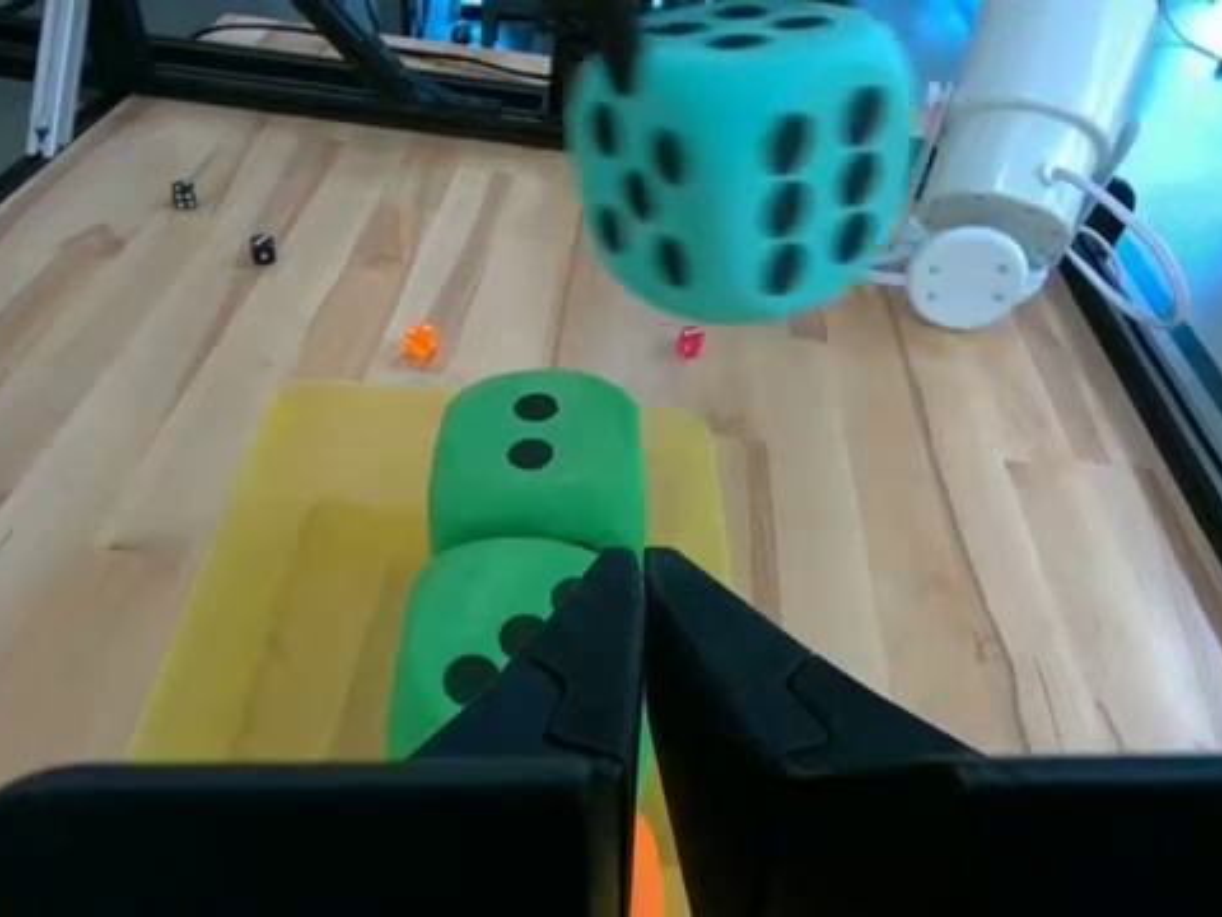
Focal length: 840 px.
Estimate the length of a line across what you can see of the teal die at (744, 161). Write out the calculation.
Physical span ≈ 10.4 cm
Edge pixels: (576, 161), (907, 161)
Apparent span = 907 − 576 = 331 px
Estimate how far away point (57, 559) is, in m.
0.354
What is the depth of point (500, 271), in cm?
53.3
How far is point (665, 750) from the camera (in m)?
0.091
